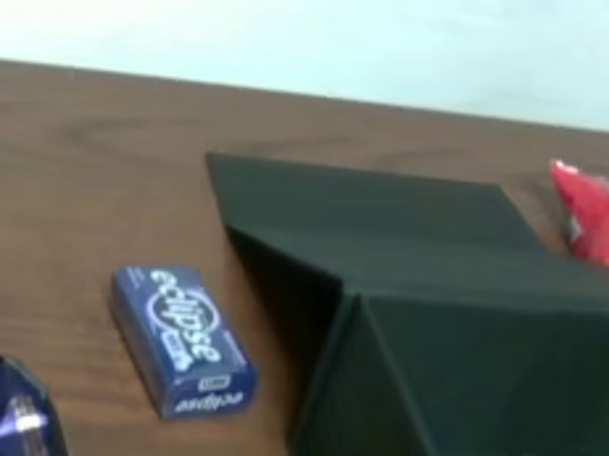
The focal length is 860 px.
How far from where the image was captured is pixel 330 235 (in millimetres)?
467

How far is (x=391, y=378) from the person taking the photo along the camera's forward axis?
27.3 cm

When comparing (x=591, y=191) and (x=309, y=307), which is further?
(x=591, y=191)

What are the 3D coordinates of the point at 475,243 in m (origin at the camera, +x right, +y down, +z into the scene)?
(0.098, 0.010, 0.528)

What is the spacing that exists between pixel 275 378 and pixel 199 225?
0.12 meters

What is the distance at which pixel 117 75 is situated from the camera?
0.60 metres

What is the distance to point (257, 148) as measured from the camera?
56.3 centimetres

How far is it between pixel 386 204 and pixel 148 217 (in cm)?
15.4

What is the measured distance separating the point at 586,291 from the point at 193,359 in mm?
154

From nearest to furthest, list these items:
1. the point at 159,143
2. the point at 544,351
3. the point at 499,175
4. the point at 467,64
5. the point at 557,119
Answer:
1. the point at 544,351
2. the point at 159,143
3. the point at 499,175
4. the point at 467,64
5. the point at 557,119

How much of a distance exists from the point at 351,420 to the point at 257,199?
0.23 metres

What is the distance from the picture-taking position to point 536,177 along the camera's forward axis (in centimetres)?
63.4

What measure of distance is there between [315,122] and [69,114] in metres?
0.17

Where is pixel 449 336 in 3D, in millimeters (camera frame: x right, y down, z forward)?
(51, 40, 319)

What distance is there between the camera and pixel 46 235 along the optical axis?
0.42m

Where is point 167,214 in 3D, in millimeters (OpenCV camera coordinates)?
(-75, -7, 466)

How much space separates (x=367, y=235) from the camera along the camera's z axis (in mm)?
491

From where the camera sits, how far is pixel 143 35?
0.62 meters

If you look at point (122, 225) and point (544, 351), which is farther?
point (122, 225)

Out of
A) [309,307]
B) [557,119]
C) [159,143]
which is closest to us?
[309,307]

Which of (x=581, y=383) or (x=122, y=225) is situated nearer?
(x=581, y=383)

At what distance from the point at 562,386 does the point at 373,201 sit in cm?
21.2

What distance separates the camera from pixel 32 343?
13.76 inches
